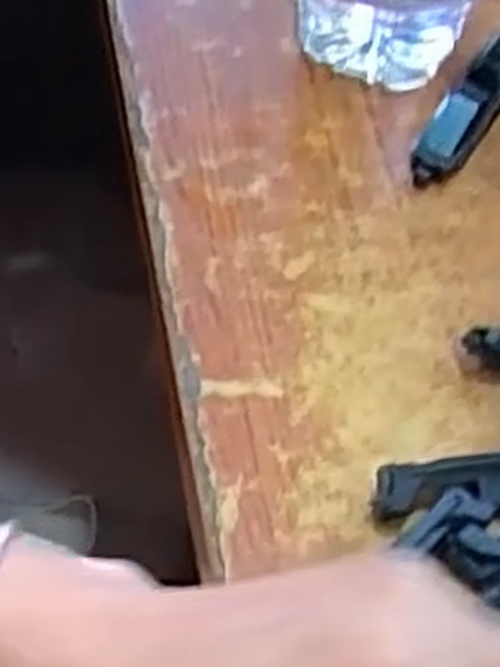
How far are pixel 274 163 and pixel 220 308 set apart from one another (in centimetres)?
6.8

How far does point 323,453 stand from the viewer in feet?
1.164

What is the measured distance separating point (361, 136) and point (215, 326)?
0.104 meters

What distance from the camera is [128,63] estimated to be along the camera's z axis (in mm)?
442

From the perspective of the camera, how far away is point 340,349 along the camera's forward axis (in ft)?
1.240

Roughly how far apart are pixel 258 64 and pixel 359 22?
40mm

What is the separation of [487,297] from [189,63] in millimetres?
146

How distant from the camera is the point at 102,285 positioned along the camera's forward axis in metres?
1.099

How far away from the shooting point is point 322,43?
45.3 cm

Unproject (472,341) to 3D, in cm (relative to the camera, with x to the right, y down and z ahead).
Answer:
(7.1, 0.4, 36.9)

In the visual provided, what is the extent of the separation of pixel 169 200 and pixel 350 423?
0.354 ft

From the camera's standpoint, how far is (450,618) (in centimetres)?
20.5

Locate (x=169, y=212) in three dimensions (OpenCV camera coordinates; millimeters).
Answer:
(-29, -42, 406)

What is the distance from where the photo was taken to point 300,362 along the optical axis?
1.223 feet

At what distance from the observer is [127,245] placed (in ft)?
3.557

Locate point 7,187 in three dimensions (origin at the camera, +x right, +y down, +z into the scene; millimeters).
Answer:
(-217, -128, 1007)

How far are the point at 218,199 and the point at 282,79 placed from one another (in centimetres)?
6.6

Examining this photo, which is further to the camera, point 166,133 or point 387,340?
point 166,133

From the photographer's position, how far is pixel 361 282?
0.395 meters
